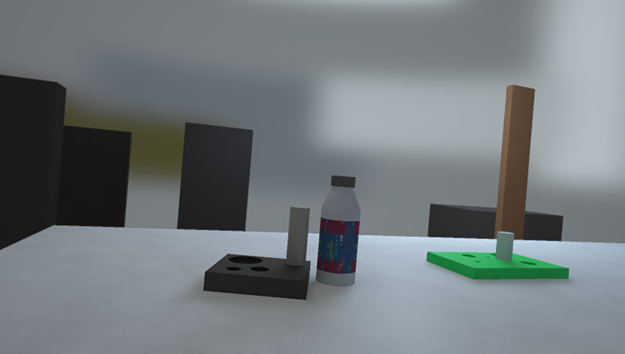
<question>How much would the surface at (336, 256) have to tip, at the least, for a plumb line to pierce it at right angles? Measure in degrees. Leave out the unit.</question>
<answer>90</answer>
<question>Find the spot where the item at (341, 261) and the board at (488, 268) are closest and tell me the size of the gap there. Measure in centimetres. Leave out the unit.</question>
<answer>18.5</answer>
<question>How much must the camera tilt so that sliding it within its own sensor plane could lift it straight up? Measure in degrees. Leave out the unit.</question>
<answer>0</answer>
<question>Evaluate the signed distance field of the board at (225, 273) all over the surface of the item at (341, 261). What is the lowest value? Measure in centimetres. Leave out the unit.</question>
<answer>0.8</answer>
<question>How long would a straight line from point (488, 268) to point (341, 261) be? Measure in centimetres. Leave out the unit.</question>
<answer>24.0</answer>
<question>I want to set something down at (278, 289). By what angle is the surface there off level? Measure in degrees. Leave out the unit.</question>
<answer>90</answer>
